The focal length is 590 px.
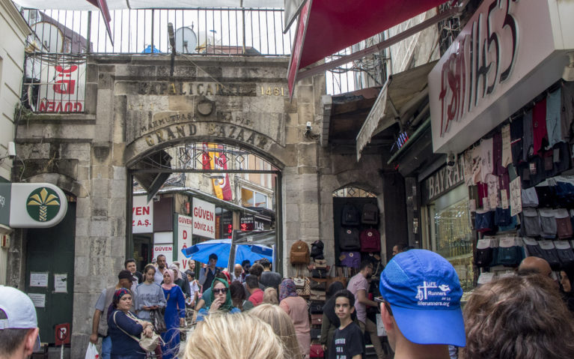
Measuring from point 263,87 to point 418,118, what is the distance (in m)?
5.08

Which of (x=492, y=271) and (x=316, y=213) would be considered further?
(x=316, y=213)

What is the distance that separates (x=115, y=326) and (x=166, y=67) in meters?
7.02

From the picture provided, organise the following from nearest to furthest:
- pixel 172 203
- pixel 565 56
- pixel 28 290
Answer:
1. pixel 565 56
2. pixel 28 290
3. pixel 172 203

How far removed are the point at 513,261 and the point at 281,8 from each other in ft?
27.7

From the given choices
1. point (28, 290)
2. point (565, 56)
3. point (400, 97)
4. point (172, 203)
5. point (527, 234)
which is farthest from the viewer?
point (172, 203)

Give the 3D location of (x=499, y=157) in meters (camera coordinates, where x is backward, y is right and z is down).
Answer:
(-6.52, 2.34, -0.24)

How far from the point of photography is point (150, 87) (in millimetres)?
12930

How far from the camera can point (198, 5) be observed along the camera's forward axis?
10.8 metres

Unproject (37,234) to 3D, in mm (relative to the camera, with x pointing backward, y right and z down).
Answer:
(-12781, -5403, 1181)

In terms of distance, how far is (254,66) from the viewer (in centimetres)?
1313

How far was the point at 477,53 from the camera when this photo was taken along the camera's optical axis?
19.5ft

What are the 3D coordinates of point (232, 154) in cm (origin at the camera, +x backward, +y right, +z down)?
(-1372, -127, -59)

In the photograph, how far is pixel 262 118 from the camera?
1295 centimetres

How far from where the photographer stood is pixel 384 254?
499 inches

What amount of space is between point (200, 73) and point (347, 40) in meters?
6.62

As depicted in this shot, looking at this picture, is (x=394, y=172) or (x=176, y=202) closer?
(x=394, y=172)

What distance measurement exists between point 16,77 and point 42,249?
3.71 metres

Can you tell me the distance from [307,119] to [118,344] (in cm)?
702

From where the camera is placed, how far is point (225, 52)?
15461 mm

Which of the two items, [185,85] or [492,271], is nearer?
[492,271]

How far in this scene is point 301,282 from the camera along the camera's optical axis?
10.5m

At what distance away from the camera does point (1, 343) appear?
262 cm
